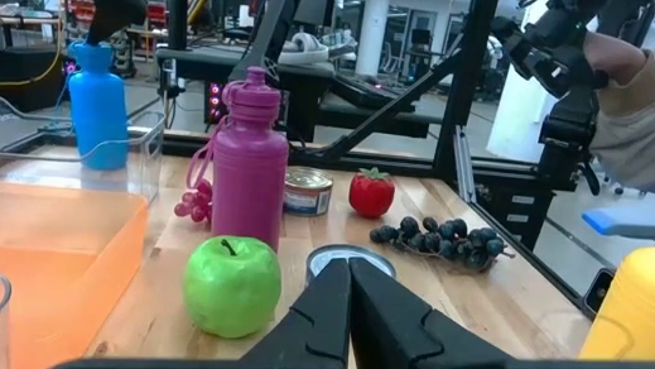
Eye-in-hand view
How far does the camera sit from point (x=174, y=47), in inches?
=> roughly 42.9 inches
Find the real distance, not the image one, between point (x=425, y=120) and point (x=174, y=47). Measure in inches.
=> roughly 27.4 inches
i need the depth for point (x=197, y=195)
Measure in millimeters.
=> roughly 483 millimeters
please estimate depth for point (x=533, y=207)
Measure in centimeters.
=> roughly 86.3 centimeters
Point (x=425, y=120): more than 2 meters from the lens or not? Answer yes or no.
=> no
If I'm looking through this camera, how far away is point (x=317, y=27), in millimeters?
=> roughly 1201 millimeters
